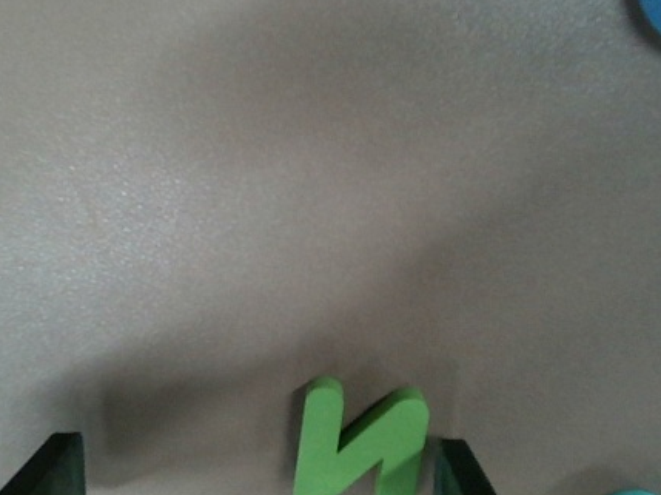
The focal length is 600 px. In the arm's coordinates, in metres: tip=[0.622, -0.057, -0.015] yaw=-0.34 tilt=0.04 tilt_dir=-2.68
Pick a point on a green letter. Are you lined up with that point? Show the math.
Green letter: at (387, 438)
Where the gripper would land: (260, 466)
Error right in the picture: about 0.034 m
Error up in the picture: about 0.016 m
Picture right, in the arm's axes = (cos(yaw), sin(yaw)) = (cos(-0.34), sin(-0.34)) = (0.943, -0.333)
Picture up, in the arm's axes = (-sin(yaw), cos(yaw)) = (0.333, 0.943)
Move = error right * picture right + error up * picture up = 0.034 * (0.943, -0.333) + 0.016 * (0.333, 0.943) = (0.037, 0.004) m
Goal = tip + move = (0.622, -0.057) + (0.037, 0.004) = (0.659, -0.053) m
Length of the move = sqrt(0.037^2 + 0.004^2) = 0.037 m
Lined up (within 0.02 m)? 0.037 >= 0.02, so no
